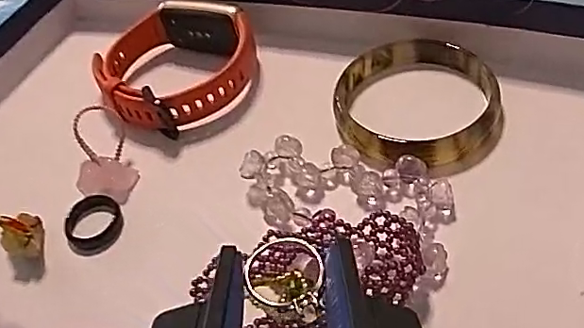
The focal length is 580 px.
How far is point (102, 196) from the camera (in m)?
0.201
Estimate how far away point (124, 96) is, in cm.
22.1
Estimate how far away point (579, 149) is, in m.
0.182
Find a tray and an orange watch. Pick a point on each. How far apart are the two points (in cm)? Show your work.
Tray: pixel (578, 244), depth ≈ 15.7 cm
Orange watch: pixel (207, 27), depth ≈ 24.6 cm
Gap in the image plane ≈ 14.5 cm
Depth gap = 24.6 - 15.7 = 8.9 cm
Distance = √(gap in the image plane² + depth gap²) = √(14.5² + 8.9²) = 17.0 cm
